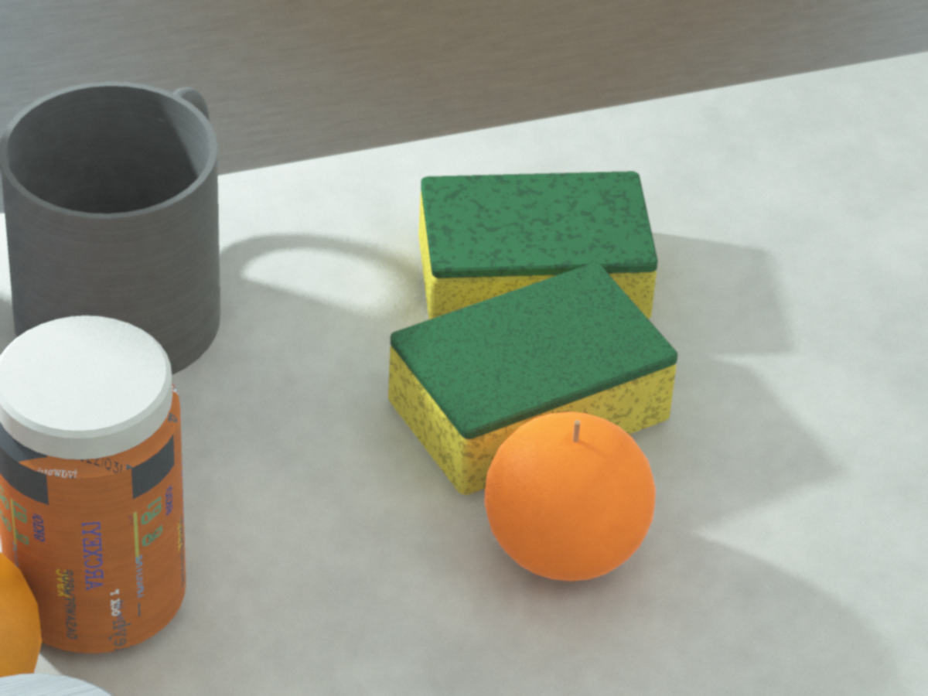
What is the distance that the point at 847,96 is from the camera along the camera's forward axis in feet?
4.632

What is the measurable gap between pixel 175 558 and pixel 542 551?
14.5 cm

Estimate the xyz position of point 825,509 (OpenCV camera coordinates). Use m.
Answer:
(0.153, 0.068, 1.202)

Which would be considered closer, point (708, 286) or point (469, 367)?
point (469, 367)

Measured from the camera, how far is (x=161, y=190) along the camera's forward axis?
127.2 centimetres

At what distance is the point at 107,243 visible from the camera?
1.181 meters

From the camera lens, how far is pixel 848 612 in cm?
116.0

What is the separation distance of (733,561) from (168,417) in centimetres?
25.4

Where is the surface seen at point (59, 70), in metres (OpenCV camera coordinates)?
(-0.374, -0.257, 2.639)

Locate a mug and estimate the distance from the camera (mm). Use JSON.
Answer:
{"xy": [115, 172], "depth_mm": 1270}

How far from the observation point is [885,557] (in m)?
1.183

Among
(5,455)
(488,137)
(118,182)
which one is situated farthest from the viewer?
(488,137)

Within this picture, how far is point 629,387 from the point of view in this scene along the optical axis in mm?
1206

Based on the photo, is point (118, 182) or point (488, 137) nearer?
point (118, 182)

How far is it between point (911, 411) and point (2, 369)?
1.353 ft

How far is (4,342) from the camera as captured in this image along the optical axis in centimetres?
125.5

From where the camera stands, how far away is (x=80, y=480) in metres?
1.053

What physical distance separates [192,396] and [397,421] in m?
0.090
